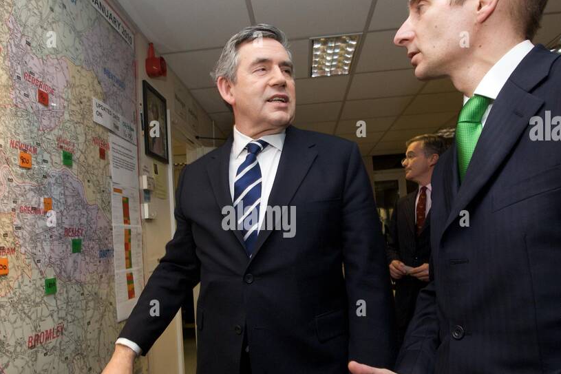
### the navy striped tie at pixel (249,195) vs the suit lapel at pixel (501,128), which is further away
The navy striped tie.

